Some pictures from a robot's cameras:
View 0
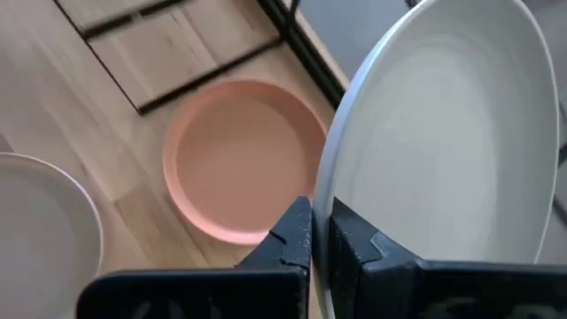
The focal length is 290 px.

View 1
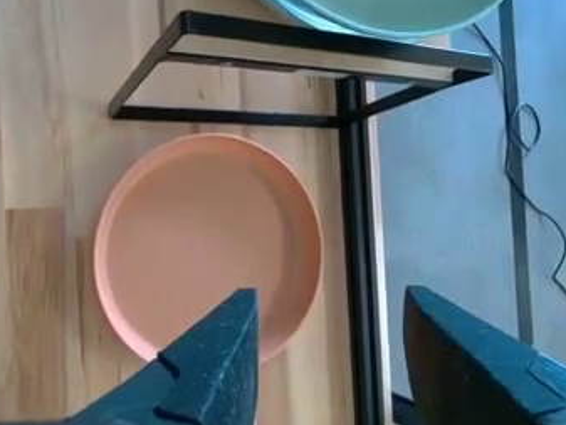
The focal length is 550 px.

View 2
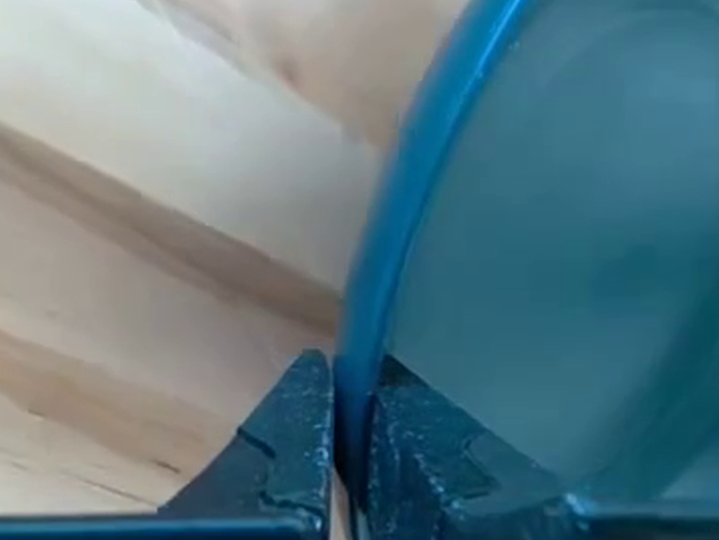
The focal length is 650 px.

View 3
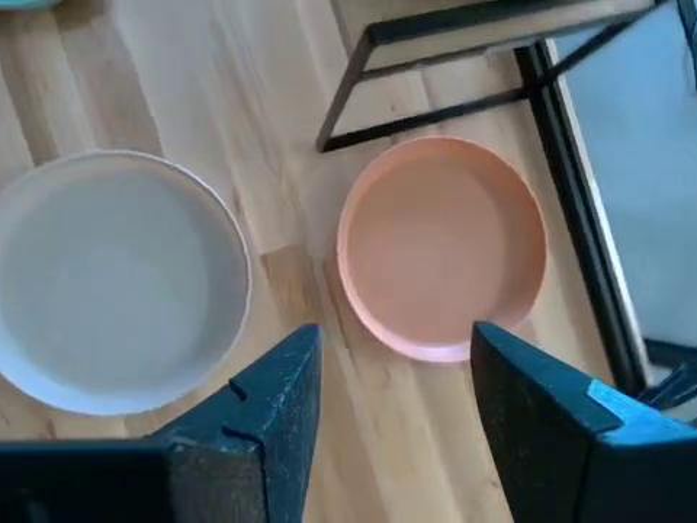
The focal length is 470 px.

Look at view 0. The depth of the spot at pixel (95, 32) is thirty-two centimetres.
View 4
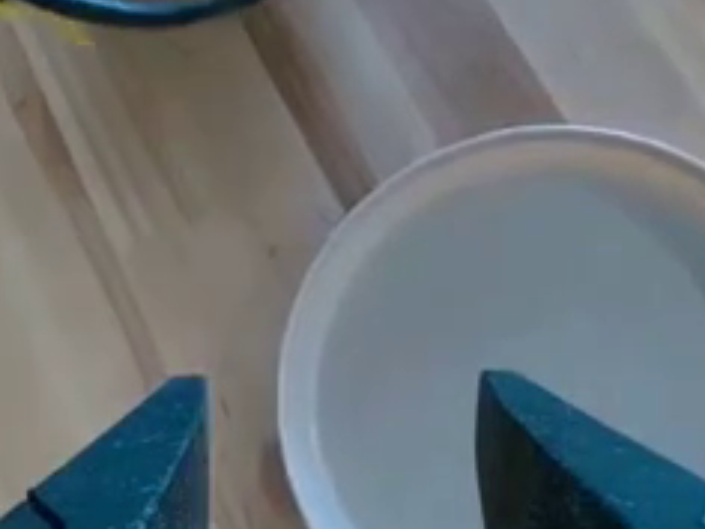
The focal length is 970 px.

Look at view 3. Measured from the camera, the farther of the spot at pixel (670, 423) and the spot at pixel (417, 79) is the spot at pixel (417, 79).
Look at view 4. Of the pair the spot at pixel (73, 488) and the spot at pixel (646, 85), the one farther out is the spot at pixel (646, 85).
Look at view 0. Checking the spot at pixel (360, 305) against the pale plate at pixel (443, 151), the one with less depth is the spot at pixel (360, 305).
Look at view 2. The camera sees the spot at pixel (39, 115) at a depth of thirteen centimetres.
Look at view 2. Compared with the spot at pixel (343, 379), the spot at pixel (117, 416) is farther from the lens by six centimetres.
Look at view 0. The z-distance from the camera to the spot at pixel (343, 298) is seven centimetres.
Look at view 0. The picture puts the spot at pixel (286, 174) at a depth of thirty-five centimetres.
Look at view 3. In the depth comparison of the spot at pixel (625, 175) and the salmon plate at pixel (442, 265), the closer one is the salmon plate at pixel (442, 265).
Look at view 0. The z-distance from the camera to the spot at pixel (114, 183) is thirty centimetres.
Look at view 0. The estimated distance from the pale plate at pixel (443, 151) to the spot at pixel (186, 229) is twenty-six centimetres.
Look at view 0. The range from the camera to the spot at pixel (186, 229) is thirty-one centimetres.
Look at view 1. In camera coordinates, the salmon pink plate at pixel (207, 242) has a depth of forty-four centimetres.
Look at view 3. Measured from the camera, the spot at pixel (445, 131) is forty-one centimetres away.
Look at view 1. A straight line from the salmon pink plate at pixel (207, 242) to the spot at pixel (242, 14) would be twenty centimetres long.
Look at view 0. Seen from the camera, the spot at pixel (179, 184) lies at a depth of thirty-one centimetres.
